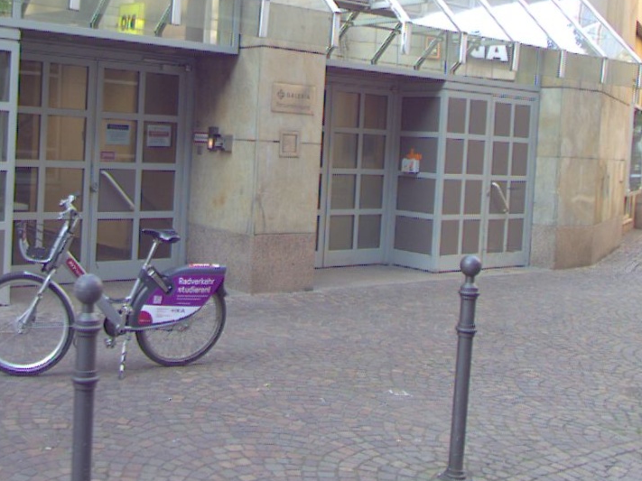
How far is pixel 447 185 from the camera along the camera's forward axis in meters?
11.4

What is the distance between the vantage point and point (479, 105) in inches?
461

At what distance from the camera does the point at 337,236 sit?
12.4 metres

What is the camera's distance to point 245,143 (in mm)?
8756

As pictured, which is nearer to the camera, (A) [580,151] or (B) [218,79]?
(B) [218,79]

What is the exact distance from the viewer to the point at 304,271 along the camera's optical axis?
9389 millimetres

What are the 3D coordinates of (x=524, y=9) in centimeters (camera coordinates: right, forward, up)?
(266, 1211, 296)

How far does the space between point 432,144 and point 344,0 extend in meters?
2.26

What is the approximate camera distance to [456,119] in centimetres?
1144

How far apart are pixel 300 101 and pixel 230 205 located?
1239 mm

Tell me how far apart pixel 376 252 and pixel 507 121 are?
2.44 metres

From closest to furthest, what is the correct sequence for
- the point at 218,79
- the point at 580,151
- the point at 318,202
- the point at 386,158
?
the point at 218,79 < the point at 318,202 < the point at 386,158 < the point at 580,151

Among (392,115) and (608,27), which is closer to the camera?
(392,115)

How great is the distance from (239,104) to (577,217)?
6.03m

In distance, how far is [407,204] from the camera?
11.6 metres

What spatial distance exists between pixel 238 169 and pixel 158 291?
10.2 feet

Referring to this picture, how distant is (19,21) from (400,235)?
5.95 metres

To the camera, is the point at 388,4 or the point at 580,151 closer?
the point at 388,4

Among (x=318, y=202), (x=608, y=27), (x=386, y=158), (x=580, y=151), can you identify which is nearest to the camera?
(x=318, y=202)

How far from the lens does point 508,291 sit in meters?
9.98

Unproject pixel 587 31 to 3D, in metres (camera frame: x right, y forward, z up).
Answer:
(3.34, 11.75, 2.58)

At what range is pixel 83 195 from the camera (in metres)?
8.68

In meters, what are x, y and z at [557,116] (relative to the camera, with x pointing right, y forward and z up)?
(3.11, 12.37, 1.61)
